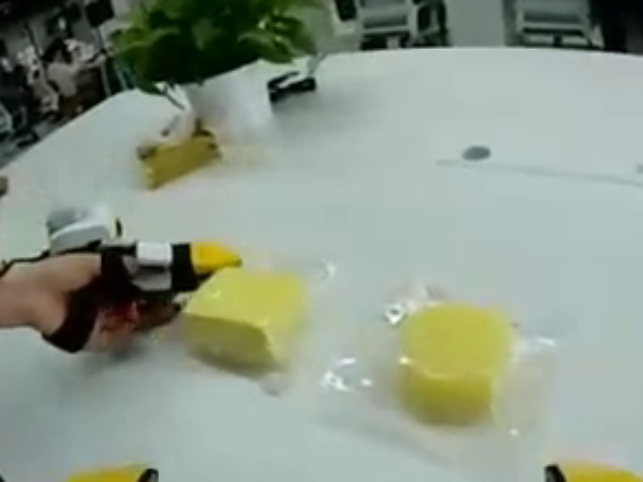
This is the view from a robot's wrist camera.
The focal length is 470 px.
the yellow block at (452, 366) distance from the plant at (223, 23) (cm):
65.3
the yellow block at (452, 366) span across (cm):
7.1
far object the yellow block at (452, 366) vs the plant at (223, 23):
plant
